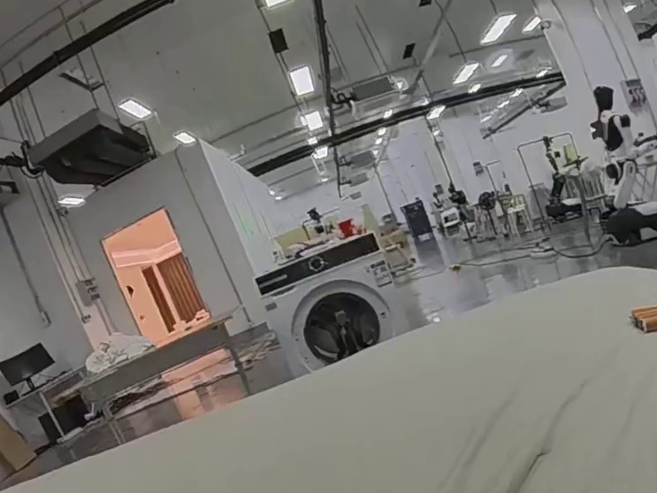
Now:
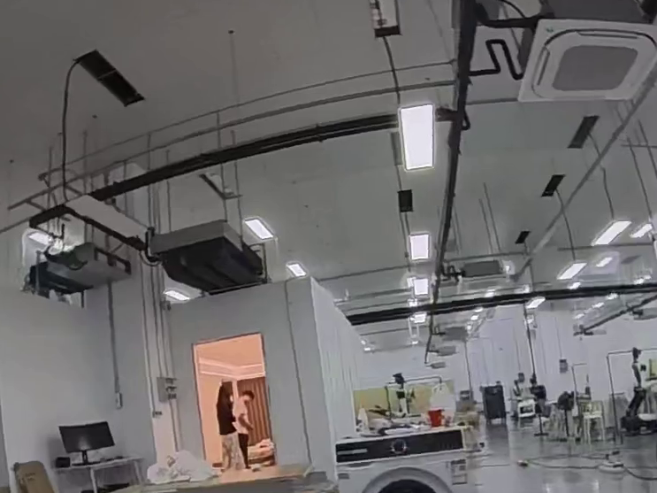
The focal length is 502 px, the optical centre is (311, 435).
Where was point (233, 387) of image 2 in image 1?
[154, 272]
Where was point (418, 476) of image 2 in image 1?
[343, 287]
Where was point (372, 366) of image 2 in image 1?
[286, 211]
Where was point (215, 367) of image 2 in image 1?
[130, 257]
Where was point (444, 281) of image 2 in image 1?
[337, 110]
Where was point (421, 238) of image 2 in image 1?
[302, 72]
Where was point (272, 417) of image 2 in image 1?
[199, 286]
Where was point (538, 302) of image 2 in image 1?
[438, 111]
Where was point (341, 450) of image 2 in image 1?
[262, 283]
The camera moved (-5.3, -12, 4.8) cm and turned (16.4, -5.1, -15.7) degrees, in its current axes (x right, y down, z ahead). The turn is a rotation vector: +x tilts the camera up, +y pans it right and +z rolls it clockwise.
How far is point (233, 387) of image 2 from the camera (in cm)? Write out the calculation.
In image 1: (154, 272)
Lens distortion: too large to triangulate
Depth ≈ 791.7 cm
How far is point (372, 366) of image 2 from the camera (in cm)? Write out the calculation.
In image 1: (286, 211)
Lens distortion: too large to triangulate
Depth ≈ 869.6 cm
